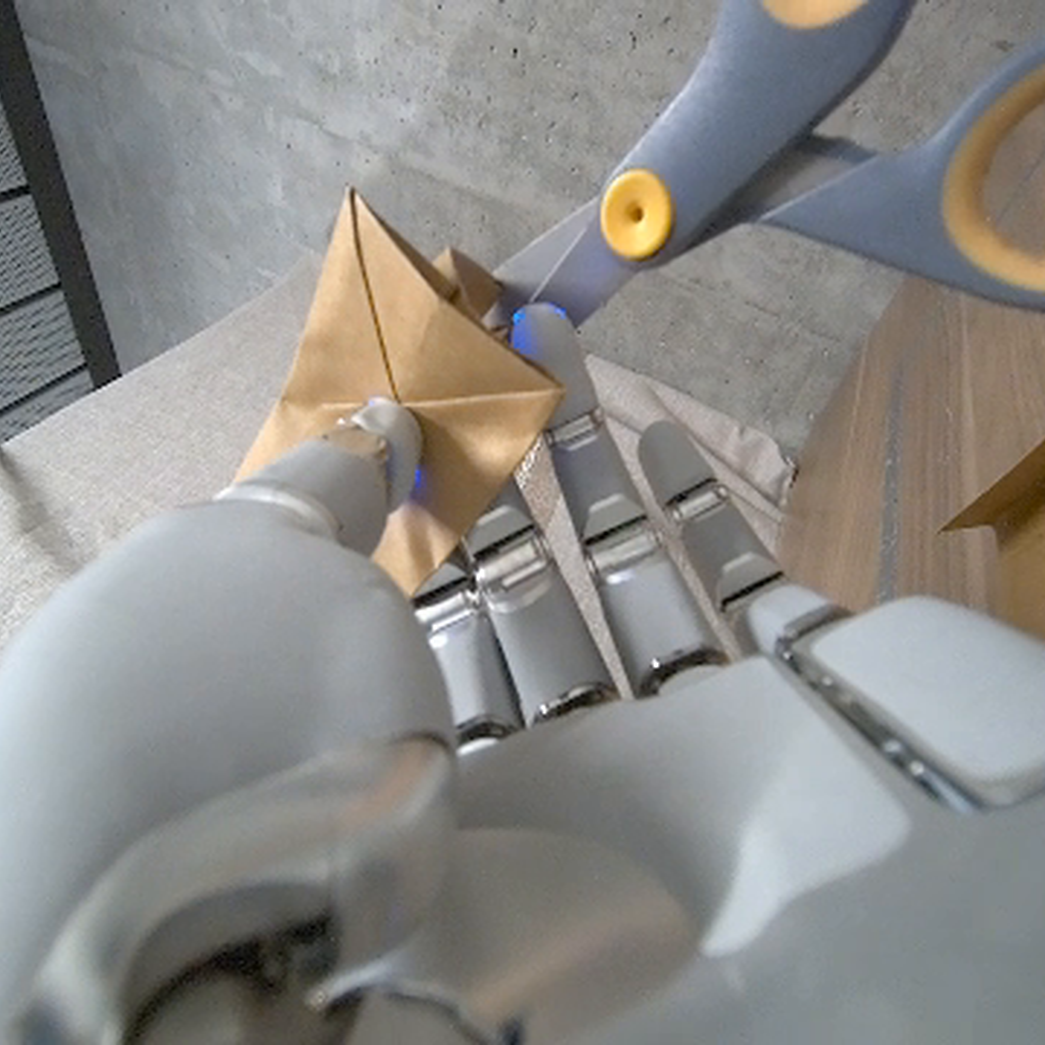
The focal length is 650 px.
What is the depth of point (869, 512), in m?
0.538
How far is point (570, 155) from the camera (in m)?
0.902
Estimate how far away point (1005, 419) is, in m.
0.374
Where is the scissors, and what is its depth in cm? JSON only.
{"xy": [944, 164], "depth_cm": 11.1}
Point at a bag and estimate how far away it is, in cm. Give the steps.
Position in the image: (396, 384)
Edges: (302, 335), (510, 474)
Size in pixels = √((510 − 302)² + (474 − 335)²) = 250 px
Real size ≈ 5.0 cm
Depth = focal length × real size / size in pixels = 650 × 5.0 / 250 = 13.0 cm
